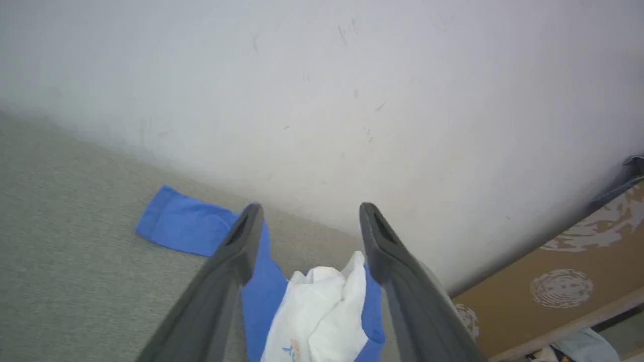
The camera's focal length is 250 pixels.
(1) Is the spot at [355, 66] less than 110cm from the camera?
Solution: Yes.
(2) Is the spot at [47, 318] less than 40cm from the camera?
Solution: Yes.
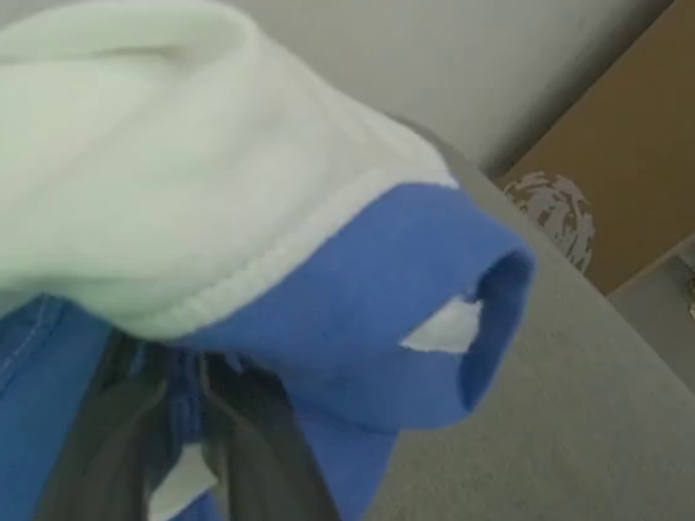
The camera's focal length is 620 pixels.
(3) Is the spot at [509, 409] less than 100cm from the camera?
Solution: Yes.
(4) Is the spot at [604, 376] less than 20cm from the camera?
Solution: No.
